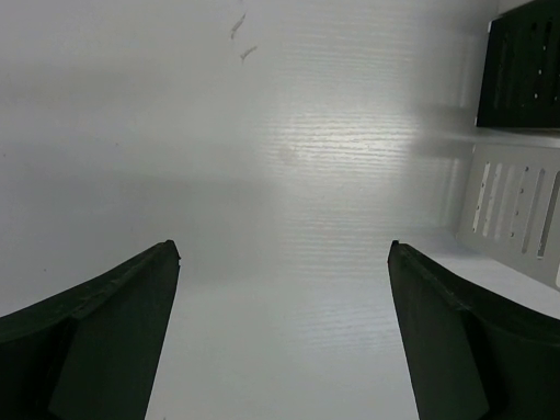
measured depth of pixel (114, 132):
27 cm
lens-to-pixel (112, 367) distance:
10 cm
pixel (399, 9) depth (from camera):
28 cm
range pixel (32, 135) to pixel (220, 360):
19 cm
